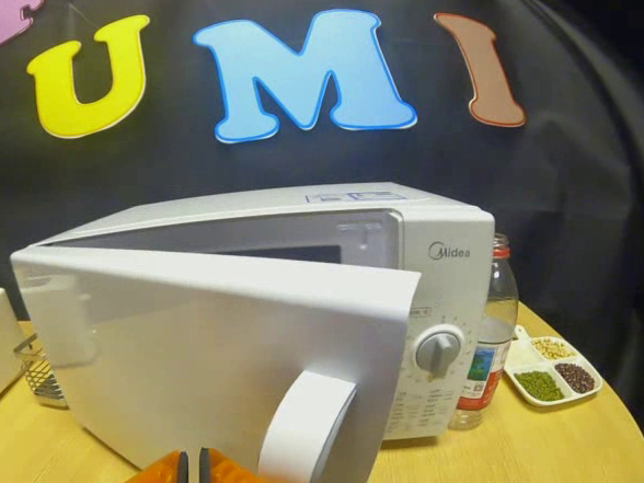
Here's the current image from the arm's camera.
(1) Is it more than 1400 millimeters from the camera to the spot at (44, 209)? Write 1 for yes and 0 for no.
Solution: 0
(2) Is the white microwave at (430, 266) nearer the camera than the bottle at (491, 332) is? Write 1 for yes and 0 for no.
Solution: 1
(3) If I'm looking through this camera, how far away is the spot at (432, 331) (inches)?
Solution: 9.8 inches
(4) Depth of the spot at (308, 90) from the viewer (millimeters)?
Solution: 574 millimeters
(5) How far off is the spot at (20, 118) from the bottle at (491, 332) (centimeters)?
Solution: 91.7 centimeters
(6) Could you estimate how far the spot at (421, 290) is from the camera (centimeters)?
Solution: 24.0 centimeters
